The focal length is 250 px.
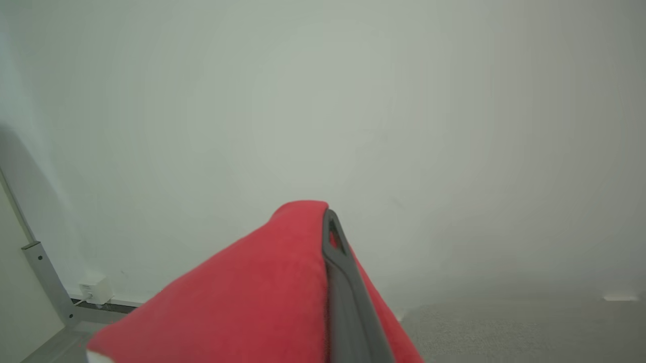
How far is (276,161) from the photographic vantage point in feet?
1.905

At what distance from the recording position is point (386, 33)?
0.475m

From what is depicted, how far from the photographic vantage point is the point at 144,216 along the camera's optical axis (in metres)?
0.680

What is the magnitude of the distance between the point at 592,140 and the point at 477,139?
0.210 m

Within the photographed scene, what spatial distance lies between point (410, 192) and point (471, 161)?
0.139 meters

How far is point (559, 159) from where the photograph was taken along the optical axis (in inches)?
18.45

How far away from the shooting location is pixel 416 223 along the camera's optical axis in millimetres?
588

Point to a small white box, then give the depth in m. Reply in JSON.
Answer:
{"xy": [96, 289], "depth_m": 0.736}

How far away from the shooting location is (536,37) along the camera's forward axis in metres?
0.416

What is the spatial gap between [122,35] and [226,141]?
31.6 centimetres

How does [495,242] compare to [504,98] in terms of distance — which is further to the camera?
[495,242]

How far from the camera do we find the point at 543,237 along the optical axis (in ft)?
1.721

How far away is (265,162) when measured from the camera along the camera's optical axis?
1.917 feet

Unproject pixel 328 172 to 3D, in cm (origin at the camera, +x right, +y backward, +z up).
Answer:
(1.6, -58.8, 6.6)

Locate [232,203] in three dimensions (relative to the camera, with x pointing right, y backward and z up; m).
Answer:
(-0.220, -0.613, -0.009)

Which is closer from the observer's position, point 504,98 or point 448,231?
point 504,98

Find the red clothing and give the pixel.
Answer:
(252, 297)

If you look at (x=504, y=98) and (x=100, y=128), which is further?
(x=100, y=128)

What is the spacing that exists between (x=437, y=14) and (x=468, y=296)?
0.640m
